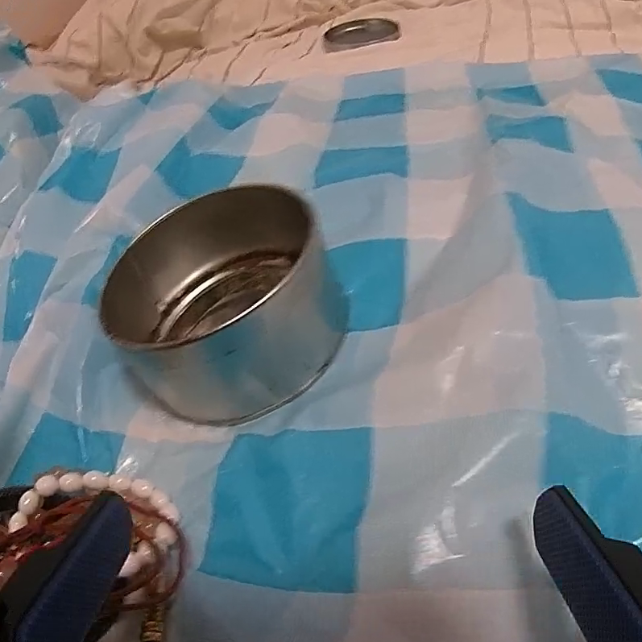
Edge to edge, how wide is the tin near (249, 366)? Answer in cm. 8.0 centimeters
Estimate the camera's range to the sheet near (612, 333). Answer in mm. 157 millimeters
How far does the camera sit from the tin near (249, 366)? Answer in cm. 16.6 centimeters
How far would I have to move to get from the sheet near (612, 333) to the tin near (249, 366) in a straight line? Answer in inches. 5.1 inches
